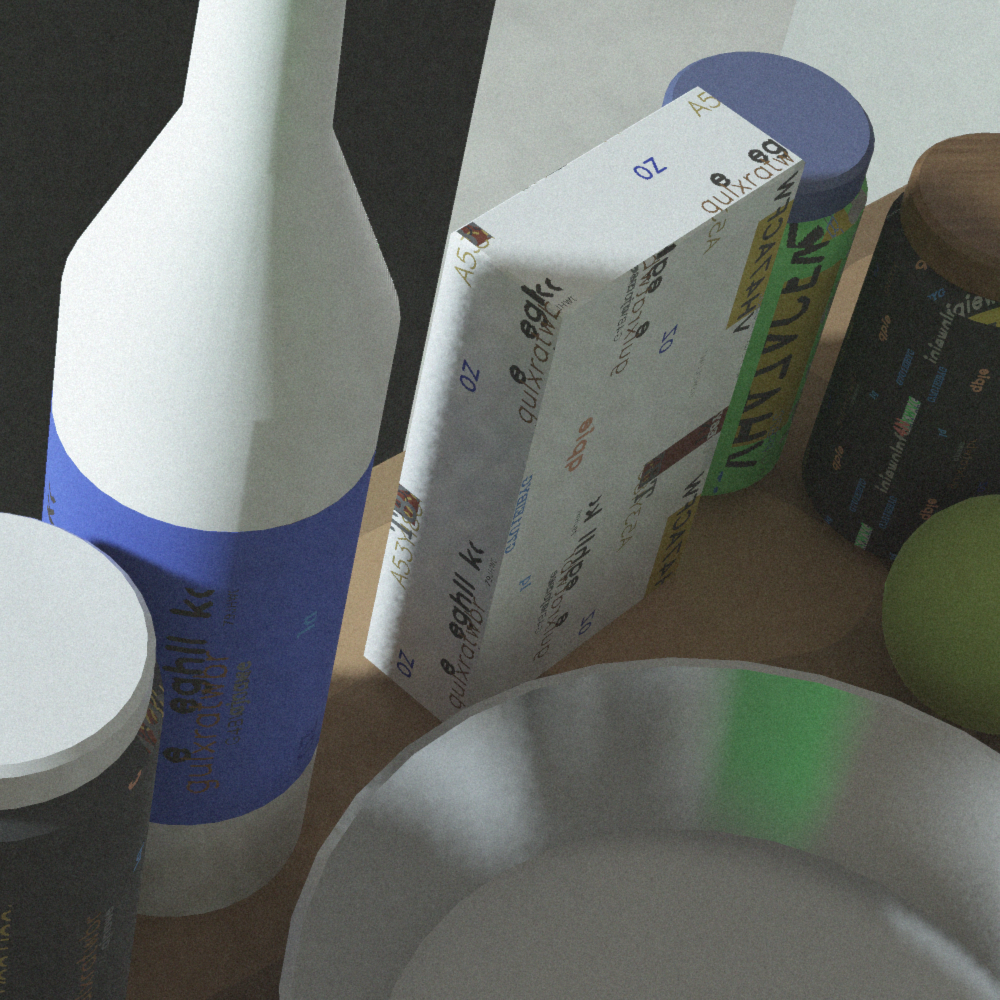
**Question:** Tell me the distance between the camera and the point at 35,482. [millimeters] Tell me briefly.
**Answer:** The depth is 1386 millimeters.

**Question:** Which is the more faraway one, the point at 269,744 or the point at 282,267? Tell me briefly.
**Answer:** I think the point at 269,744.

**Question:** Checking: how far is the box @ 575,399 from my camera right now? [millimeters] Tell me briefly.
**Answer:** Roughly 749 millimeters.

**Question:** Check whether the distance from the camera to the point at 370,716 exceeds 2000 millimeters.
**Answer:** No.

